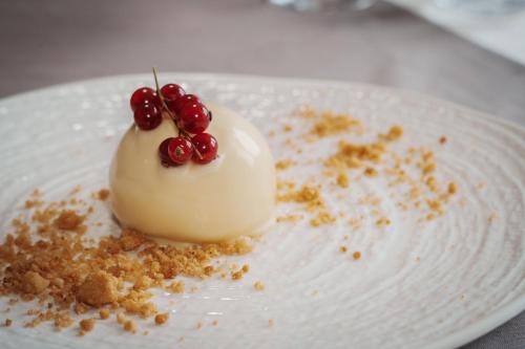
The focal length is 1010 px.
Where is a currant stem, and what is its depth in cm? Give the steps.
Location: (171, 114)
Edges: (151, 68), (200, 158)
Span in the image = √((200 - 151)² + (158 - 68)²) = 102 px
True span ≈ 4.0 cm
Distance = focal length · true span / span in the image = 1010 · 4.0 / 102 = 39.6 cm
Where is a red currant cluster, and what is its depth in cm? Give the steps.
Location: (182, 118)
Edges: (142, 87), (211, 160)
Span in the image = √((211 - 142)² + (160 - 87)²) = 100 px
True span ≈ 3.9 cm
Distance = focal length · true span / span in the image = 1010 · 3.9 / 100 = 39.4 cm
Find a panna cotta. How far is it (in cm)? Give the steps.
Location: (193, 183)
Edges: (111, 188), (273, 179)
Span in the image = √((273 - 111)² + (188 - 179)²) = 162 px
True span ≈ 6.4 cm
Distance = focal length · true span / span in the image = 1010 · 6.4 / 162 = 39.9 cm
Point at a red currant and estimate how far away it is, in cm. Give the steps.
Location: (194, 117)
Edges: (182, 108), (207, 127)
Span in the image = √((207 - 182)² + (127 - 108)²) = 31 px
True span ≈ 1.2 cm
Distance = focal length · true span / span in the image = 1010 · 1.2 / 31 = 39.1 cm
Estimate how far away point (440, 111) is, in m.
0.48
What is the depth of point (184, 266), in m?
0.39
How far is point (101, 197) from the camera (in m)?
0.43
